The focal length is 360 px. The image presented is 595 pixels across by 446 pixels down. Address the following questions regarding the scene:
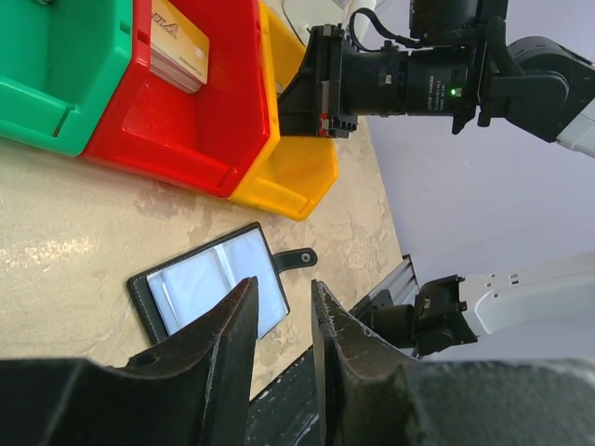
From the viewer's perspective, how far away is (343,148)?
62.8 centimetres

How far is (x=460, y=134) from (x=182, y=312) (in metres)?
0.649

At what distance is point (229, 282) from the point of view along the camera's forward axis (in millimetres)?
316

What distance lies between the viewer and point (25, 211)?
0.202 m

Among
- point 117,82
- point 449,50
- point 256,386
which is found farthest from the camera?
point 256,386

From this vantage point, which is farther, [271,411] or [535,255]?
[535,255]

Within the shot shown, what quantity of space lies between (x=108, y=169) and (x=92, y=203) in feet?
0.093

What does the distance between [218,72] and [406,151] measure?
0.541m

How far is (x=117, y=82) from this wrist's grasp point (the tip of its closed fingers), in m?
0.143

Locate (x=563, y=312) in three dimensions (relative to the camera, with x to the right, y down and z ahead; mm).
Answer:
(288, 96, 396)

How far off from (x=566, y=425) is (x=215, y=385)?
57mm

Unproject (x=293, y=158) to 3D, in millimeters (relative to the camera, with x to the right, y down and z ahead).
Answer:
(-11, -75, 402)

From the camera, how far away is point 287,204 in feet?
1.198

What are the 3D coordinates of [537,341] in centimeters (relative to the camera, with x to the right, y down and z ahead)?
(44.5, 21.9, 68.0)

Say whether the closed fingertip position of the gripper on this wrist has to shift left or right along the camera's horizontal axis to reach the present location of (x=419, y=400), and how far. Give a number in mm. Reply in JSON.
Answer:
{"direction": "right", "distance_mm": 18}

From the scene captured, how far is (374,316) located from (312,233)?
0.549 ft

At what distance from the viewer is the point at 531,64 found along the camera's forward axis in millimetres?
268

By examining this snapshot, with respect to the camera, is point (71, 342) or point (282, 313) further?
point (282, 313)

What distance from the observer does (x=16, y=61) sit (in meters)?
0.212

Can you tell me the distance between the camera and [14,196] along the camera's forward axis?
19.9 centimetres

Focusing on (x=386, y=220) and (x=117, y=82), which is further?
(x=386, y=220)

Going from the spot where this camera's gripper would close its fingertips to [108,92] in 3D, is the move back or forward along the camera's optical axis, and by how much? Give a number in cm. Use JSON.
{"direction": "forward", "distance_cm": 4.4}

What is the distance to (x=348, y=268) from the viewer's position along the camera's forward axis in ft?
1.775

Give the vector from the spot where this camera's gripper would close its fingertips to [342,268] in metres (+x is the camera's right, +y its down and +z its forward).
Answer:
(0.065, 0.036, 0.377)

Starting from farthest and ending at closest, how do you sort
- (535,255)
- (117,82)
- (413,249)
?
1. (413,249)
2. (535,255)
3. (117,82)

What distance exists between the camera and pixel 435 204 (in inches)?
29.88

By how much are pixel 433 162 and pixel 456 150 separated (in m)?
0.048
